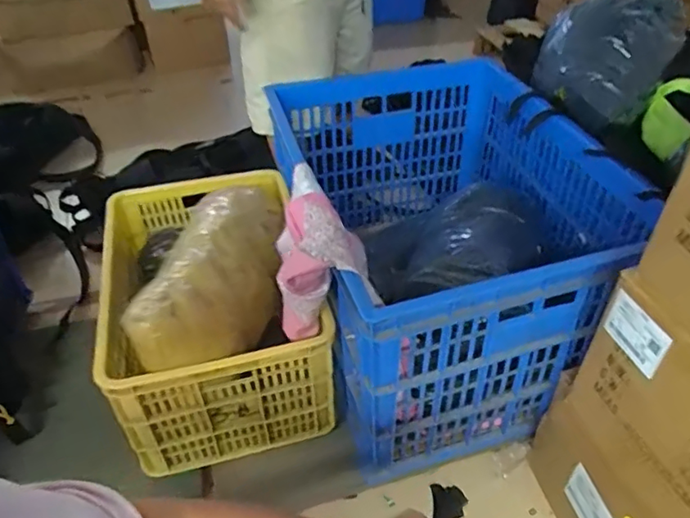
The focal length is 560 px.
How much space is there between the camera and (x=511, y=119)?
4.575 ft

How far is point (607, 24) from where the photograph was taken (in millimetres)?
1277

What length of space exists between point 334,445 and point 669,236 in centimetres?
79.5

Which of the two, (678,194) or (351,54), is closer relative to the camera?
(678,194)

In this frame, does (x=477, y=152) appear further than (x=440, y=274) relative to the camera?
Yes

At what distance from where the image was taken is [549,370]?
1102 mm

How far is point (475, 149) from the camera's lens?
1.695 metres

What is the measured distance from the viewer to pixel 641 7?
1.279 meters

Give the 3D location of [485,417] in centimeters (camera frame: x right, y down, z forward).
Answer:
(29.2, 32.8, 115.3)

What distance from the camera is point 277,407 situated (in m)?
1.131

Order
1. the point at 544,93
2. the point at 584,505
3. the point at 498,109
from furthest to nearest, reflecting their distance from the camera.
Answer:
1. the point at 498,109
2. the point at 544,93
3. the point at 584,505

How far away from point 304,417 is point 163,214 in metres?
0.637

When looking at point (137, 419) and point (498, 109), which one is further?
point (498, 109)

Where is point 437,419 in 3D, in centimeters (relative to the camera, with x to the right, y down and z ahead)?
(17.8, 30.8, 107.6)

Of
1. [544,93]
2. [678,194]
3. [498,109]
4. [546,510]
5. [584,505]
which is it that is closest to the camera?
[678,194]

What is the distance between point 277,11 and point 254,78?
22.3 cm

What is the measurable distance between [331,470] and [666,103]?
1141 millimetres

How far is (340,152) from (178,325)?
764 mm

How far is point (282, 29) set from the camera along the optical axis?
140.4cm

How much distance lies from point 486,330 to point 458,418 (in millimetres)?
263

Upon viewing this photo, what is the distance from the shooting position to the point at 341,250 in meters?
0.923

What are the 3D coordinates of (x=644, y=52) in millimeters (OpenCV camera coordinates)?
(684, -470, 1254)

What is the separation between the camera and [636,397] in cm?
77.5
